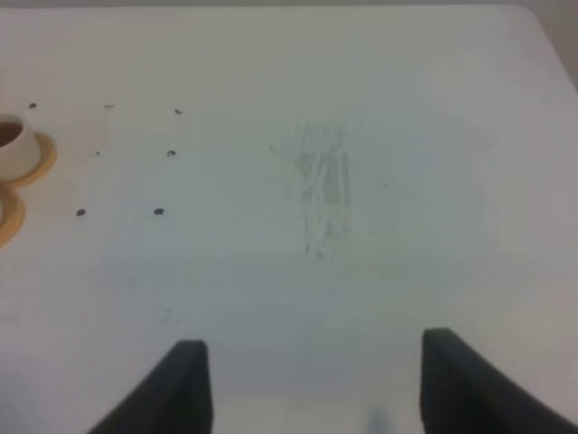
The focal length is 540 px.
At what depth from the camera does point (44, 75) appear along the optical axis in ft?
1.973

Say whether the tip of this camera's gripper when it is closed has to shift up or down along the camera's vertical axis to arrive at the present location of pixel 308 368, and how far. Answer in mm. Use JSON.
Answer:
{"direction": "down", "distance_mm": 69}

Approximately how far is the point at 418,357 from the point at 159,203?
24.8 centimetres

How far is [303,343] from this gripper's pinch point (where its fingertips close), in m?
0.266

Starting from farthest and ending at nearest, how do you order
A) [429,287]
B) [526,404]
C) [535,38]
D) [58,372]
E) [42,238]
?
[535,38] → [42,238] → [429,287] → [58,372] → [526,404]

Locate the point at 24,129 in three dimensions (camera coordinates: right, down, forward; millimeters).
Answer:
(-233, -81, 488)

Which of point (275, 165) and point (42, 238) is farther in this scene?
point (275, 165)

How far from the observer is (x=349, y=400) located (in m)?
0.352

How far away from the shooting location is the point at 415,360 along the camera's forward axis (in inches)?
14.54

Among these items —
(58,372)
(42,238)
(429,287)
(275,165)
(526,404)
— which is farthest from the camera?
(275,165)

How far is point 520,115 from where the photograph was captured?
1.745ft

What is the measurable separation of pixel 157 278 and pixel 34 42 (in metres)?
0.394

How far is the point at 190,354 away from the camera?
0.107 m

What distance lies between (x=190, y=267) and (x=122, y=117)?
208 millimetres

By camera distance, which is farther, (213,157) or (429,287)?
(213,157)

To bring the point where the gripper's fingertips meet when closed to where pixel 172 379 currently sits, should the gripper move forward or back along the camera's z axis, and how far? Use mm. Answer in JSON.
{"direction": "back", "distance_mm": 23}

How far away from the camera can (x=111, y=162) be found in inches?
19.98

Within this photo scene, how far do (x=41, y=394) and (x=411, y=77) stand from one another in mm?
451

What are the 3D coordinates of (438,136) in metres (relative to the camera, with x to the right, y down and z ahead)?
(0.143, -0.079, 0.516)

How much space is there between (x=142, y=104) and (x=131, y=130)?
0.041 meters

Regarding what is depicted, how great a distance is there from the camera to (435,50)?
610 millimetres

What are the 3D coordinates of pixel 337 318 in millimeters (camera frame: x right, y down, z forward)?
(36, 70, 392)

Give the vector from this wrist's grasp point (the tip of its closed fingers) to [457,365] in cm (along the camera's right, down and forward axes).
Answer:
(2.5, -0.5, -2.3)

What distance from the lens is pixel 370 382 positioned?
36.0 centimetres

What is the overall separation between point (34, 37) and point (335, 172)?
1.374 ft

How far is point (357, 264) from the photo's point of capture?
1.387 ft

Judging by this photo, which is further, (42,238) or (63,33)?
(63,33)
